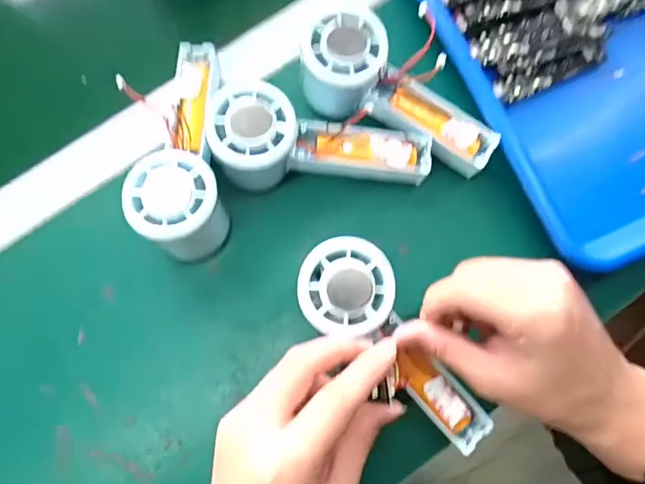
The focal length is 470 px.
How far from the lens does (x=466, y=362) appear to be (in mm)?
259

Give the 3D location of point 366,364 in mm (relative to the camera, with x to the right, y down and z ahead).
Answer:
(22, 63, 240)

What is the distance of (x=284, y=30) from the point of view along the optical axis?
1.240 ft

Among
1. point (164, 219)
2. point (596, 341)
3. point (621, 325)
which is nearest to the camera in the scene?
point (596, 341)

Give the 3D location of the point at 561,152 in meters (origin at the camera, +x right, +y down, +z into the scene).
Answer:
(0.176, -0.066, 0.348)

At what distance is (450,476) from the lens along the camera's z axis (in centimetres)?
47.4

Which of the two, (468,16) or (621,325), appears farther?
(621,325)

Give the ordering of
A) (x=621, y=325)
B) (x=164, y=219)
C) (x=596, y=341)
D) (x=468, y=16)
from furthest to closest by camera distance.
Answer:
(x=621, y=325) → (x=468, y=16) → (x=164, y=219) → (x=596, y=341)

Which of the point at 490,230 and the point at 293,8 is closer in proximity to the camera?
the point at 490,230

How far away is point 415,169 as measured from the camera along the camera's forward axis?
0.328 metres

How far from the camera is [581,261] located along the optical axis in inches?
12.21

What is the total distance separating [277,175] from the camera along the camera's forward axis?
0.345 m

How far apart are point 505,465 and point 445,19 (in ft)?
1.311

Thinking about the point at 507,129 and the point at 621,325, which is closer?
the point at 507,129

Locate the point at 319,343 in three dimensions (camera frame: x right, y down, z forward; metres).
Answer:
(-0.001, 0.055, 0.258)

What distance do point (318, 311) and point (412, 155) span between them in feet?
0.422

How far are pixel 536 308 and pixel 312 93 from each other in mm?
230

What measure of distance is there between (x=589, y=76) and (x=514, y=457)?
0.342 meters

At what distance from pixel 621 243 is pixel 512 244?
7.6 cm

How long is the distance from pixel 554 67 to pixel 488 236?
0.139 m

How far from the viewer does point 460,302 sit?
245 mm

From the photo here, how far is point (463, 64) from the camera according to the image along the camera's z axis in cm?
34.3

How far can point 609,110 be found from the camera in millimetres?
355
